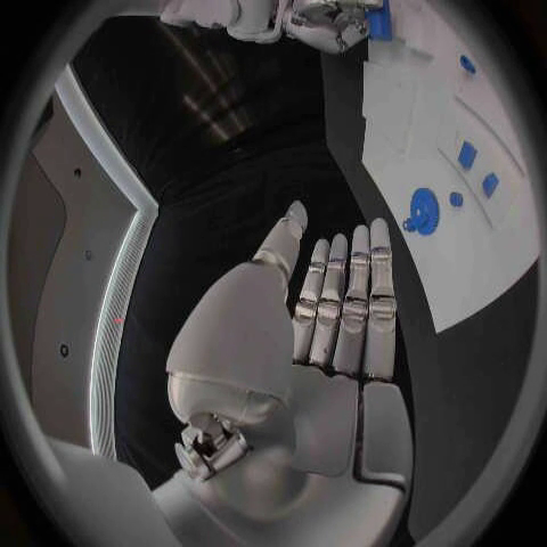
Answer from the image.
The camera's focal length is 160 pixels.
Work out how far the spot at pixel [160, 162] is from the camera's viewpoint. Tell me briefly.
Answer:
1125 millimeters, roughly.
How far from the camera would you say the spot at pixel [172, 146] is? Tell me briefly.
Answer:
The depth is 1056 millimeters.
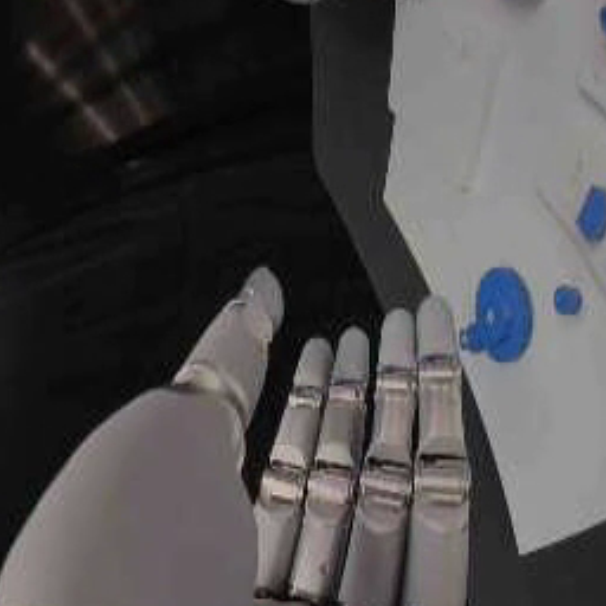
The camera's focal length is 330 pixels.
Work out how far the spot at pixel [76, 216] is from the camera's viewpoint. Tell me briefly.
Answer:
1237 millimeters, roughly.
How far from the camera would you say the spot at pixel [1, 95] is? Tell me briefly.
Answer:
The depth is 870 millimeters.
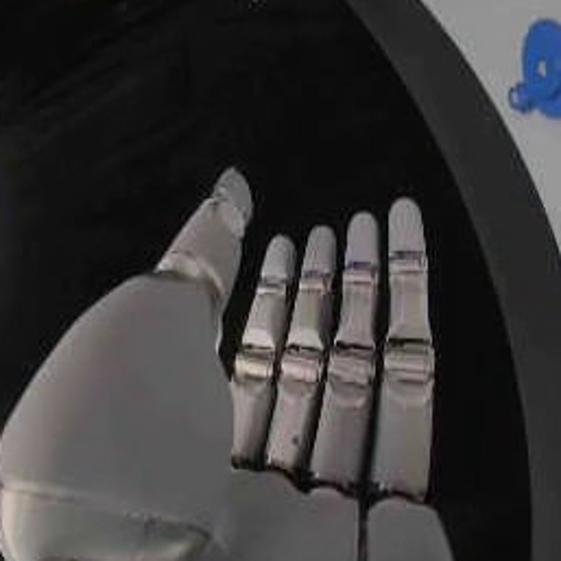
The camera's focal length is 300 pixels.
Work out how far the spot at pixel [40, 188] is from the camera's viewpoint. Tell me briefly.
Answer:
888 millimeters, roughly.
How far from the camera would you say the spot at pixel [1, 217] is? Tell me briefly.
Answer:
The depth is 874 millimeters.
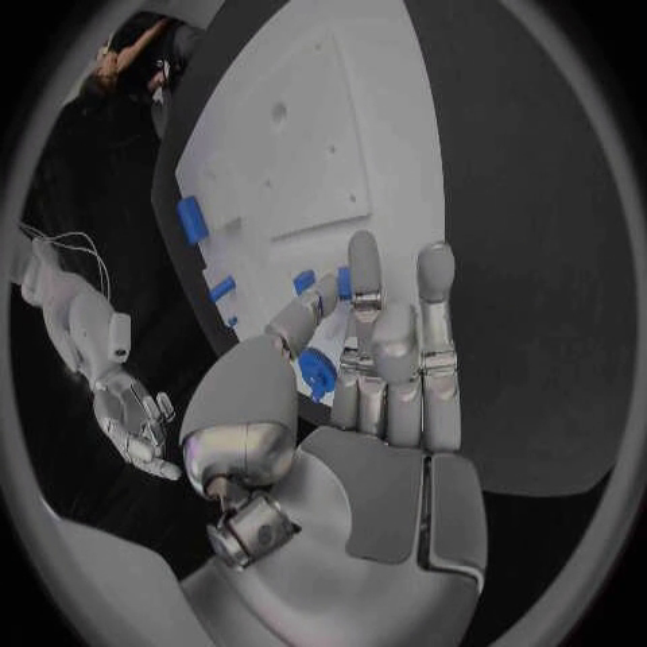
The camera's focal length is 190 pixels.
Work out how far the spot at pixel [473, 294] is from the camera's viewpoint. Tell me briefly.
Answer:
108 millimeters, roughly.
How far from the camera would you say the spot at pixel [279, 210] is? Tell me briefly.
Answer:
The depth is 150 millimeters.
